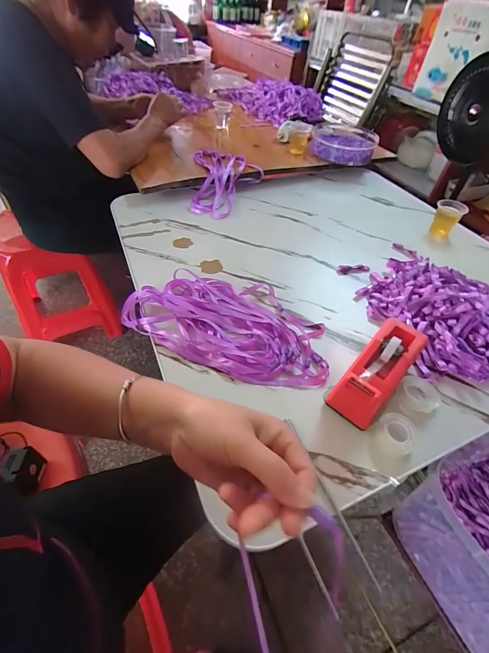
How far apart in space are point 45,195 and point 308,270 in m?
0.838

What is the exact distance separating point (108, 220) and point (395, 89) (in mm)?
1960

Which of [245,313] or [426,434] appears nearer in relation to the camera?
[426,434]

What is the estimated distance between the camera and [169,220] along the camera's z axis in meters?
0.727

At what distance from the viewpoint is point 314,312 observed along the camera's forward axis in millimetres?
548

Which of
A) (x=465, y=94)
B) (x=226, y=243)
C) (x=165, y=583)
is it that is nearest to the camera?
(x=226, y=243)

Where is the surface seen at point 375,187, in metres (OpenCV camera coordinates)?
(0.383, -0.404, 0.910)

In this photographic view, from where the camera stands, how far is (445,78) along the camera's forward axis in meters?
1.525

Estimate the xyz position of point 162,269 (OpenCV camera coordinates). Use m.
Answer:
(-0.168, -0.117, 0.641)

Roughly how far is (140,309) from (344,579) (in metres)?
0.924

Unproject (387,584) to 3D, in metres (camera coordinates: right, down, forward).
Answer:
(0.409, 0.740, 0.893)

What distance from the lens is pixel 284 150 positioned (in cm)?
101.8

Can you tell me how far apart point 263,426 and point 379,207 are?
870 mm

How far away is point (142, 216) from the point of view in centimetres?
74.4

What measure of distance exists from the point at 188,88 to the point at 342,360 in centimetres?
164.4

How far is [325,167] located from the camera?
96.9 cm

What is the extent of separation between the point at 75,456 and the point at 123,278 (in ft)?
2.946

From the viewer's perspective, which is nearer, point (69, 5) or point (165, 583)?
point (69, 5)

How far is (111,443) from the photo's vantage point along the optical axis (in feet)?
3.569

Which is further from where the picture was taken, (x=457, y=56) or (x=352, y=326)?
(x=457, y=56)

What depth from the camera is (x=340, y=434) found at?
398 millimetres

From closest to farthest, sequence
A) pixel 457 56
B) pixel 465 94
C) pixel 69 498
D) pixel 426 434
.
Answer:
pixel 426 434, pixel 69 498, pixel 465 94, pixel 457 56

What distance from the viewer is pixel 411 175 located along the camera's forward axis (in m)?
1.986
